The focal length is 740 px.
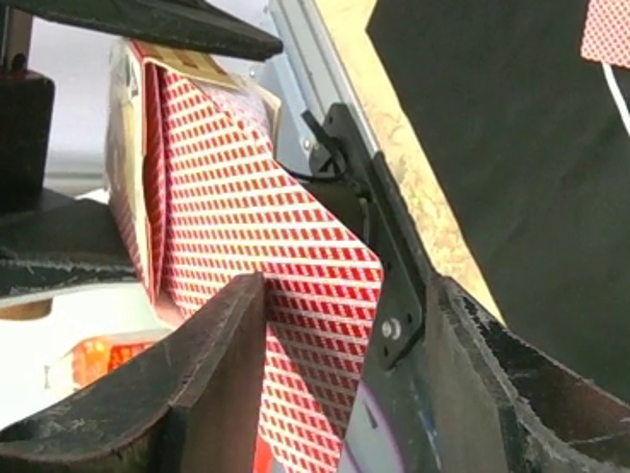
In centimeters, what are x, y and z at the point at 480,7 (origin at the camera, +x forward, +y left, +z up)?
(41.0, -9.4, 13.0)

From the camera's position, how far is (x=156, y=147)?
18.3cm

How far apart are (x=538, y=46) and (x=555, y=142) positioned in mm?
51

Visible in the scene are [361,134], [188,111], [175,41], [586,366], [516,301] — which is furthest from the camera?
[361,134]

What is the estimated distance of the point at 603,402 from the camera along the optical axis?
84 millimetres

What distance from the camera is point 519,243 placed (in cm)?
38.5

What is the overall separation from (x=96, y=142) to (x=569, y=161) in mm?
575

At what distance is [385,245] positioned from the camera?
499 mm

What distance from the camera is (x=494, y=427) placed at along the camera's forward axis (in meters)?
0.080

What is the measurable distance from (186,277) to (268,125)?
0.145ft

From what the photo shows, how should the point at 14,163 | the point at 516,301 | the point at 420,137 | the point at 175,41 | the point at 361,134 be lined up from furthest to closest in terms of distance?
the point at 361,134 > the point at 420,137 > the point at 516,301 > the point at 14,163 > the point at 175,41

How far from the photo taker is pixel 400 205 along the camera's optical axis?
49.8 centimetres

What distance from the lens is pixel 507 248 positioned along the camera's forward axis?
0.396 meters

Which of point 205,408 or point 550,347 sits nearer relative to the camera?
point 205,408

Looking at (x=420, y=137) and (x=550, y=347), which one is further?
(x=420, y=137)

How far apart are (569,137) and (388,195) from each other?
179 mm

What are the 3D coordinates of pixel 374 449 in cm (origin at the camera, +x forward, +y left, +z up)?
(52.8, -4.3, -15.0)

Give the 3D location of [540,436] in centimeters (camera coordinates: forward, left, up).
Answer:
(7.0, -2.1, -1.9)

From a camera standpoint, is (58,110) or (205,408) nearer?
(205,408)

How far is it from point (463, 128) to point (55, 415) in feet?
1.232

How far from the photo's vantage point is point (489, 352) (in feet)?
0.326

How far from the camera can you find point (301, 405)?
0.142 metres

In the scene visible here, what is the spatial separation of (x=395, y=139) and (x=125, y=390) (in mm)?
432
